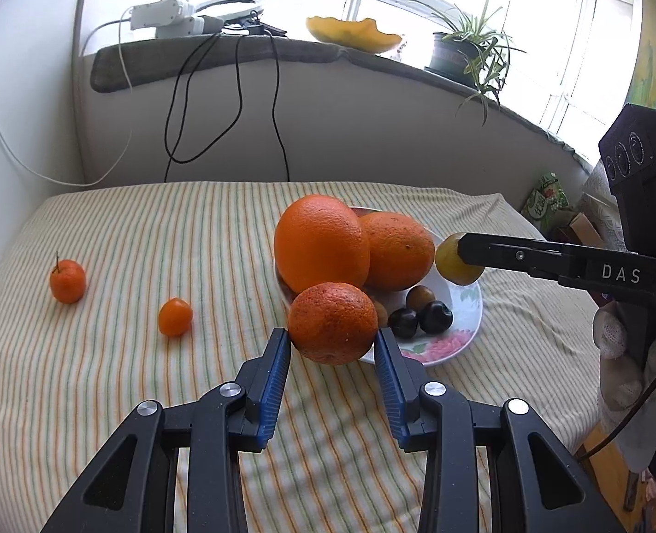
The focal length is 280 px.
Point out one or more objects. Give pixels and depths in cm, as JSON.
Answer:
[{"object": "striped cloth", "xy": [153, 393], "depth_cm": 14.3}, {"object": "pear", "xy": [453, 258], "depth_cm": 16.0}, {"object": "floral plate", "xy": [469, 311], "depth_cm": 21.2}, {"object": "windowsill", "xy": [245, 55], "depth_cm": 33.0}, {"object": "mandarin", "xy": [333, 323], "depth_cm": 10.7}, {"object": "potted plant", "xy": [467, 49], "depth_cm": 37.9}]

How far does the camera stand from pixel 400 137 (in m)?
0.51

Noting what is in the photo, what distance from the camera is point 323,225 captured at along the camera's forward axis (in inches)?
6.68

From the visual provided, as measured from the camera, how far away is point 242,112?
1.282 feet

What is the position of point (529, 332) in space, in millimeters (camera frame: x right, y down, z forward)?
(215, 72, 241)

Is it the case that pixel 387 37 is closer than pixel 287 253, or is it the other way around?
pixel 287 253

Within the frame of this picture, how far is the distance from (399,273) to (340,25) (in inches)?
16.97

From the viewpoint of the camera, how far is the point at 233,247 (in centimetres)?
25.7

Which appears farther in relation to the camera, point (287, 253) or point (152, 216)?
point (152, 216)

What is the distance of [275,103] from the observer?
401mm

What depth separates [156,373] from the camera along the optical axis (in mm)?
153

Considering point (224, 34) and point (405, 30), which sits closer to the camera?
point (224, 34)

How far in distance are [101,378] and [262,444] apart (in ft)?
0.51

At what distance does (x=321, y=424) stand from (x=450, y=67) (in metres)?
0.68

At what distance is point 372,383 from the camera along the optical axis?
0.591 feet

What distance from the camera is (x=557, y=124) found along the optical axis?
134.0 centimetres

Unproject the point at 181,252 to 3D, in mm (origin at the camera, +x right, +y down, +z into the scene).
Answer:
(-136, -13, 238)

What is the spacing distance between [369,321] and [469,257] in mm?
80
